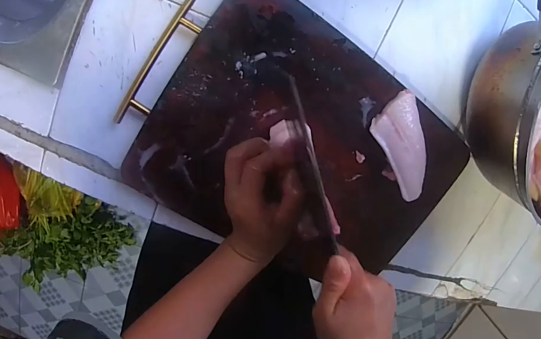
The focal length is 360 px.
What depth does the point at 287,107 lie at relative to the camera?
361 mm

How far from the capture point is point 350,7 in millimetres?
350

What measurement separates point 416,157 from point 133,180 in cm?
30.6

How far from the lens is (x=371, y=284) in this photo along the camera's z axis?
28.5 centimetres

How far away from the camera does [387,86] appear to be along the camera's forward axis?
36.6cm

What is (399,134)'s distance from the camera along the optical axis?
0.36 metres

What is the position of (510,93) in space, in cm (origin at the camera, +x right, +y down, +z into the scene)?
(24.6, -7.6, 30.6)

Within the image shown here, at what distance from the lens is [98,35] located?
32.9cm

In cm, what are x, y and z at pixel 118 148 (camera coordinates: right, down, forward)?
(-17.0, -2.2, 38.0)

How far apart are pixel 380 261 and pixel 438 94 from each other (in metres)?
0.23

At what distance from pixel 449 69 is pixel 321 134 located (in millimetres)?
185

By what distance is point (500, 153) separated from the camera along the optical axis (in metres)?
0.34

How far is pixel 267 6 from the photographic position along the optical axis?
1.052ft

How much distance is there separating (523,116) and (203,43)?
0.32m

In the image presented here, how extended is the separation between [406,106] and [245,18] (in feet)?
0.63

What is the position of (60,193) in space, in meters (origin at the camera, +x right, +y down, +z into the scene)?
(-0.663, 0.083, 1.001)

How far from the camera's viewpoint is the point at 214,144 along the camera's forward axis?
36.7 cm
